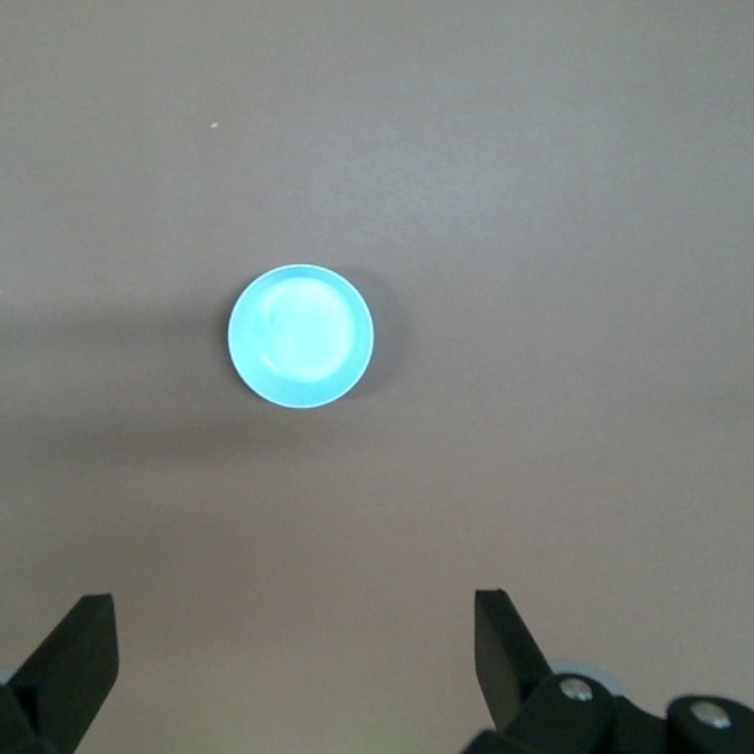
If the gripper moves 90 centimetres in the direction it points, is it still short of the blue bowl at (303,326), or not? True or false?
false
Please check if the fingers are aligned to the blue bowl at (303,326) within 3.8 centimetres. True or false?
false
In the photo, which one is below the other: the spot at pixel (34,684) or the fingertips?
the spot at pixel (34,684)
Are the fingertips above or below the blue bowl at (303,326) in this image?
below
